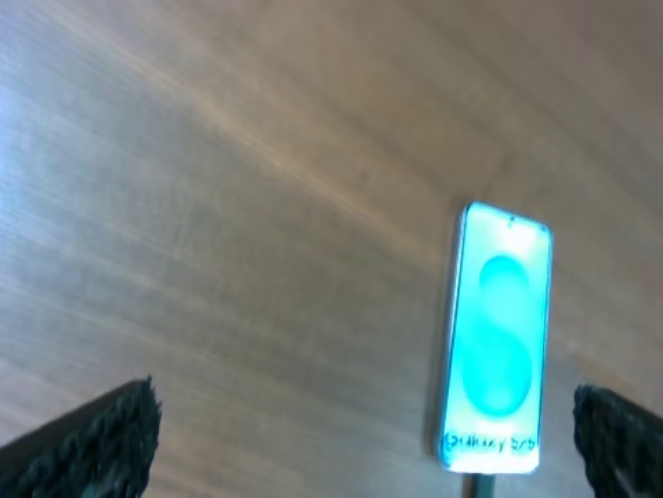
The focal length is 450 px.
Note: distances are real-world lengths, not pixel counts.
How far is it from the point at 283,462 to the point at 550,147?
260mm

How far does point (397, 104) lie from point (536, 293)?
0.464ft

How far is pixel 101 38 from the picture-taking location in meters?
0.203

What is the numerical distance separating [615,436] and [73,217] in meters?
0.196

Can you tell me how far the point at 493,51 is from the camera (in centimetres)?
29.3

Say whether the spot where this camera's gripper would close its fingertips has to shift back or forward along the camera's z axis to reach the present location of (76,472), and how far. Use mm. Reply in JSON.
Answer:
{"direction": "back", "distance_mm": 20}

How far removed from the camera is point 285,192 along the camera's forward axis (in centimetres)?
22.2

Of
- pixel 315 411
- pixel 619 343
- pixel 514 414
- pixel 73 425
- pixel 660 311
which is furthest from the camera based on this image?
pixel 660 311

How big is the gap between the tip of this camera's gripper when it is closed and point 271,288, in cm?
12.4

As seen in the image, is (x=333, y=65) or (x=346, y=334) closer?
(x=346, y=334)

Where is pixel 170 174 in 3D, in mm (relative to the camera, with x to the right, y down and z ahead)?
(-70, -32, 204)

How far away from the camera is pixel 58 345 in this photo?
0.180 metres

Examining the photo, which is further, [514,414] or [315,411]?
[514,414]

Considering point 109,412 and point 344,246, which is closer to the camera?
point 109,412

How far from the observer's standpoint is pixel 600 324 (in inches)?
11.49

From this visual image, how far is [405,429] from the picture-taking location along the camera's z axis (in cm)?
22.6

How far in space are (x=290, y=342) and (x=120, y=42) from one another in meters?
0.153

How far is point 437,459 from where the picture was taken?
230 mm

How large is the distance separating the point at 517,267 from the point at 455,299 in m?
0.049

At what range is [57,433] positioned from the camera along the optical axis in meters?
0.072

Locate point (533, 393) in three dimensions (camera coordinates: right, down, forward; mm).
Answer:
(118, 84, 250)

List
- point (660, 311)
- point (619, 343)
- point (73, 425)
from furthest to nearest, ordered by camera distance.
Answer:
point (660, 311) → point (619, 343) → point (73, 425)

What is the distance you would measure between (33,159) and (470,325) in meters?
0.216

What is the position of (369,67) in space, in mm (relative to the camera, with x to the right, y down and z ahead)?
(22, -103, 253)

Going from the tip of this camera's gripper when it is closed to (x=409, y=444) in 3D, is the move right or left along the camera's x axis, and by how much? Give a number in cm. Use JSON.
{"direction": "right", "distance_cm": 3.2}

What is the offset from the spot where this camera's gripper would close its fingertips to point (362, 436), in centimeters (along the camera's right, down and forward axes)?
(0.7, 5.7, 12.3)

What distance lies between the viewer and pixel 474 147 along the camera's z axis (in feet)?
0.895
